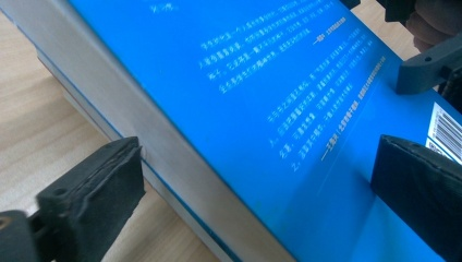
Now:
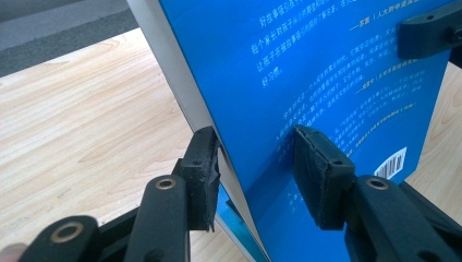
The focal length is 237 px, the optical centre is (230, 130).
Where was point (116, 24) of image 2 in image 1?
out of view
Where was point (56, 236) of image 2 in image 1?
on the gripper
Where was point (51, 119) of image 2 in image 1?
out of view
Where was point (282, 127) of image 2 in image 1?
moved
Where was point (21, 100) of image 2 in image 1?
out of view
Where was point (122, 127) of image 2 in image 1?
out of view
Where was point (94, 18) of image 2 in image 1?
out of view
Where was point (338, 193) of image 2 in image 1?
on the gripper
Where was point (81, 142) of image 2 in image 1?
out of view
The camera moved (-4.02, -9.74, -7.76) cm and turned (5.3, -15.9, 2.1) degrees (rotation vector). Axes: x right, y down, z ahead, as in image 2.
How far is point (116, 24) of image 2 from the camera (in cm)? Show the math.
In image 1: out of view, so can't triangulate
Depth ~ 125.0 cm
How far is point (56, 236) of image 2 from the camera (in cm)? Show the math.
In image 1: it moves with the camera, so can't triangulate
Depth ~ 5.2 cm
